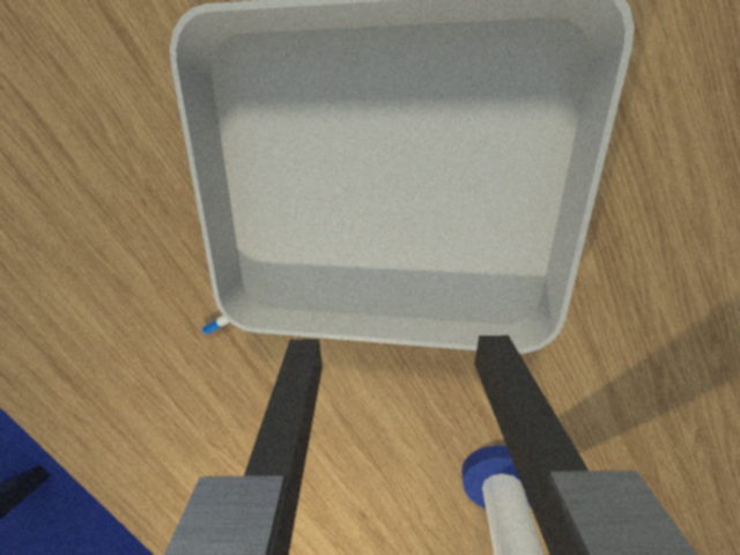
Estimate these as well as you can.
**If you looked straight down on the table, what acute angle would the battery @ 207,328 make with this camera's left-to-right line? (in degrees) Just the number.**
31

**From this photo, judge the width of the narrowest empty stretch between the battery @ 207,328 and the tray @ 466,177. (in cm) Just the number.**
3

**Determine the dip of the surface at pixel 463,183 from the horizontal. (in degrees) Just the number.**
0

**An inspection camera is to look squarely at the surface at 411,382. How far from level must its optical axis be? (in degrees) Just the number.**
90

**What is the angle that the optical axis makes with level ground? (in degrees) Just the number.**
67

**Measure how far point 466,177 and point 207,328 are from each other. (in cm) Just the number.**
32

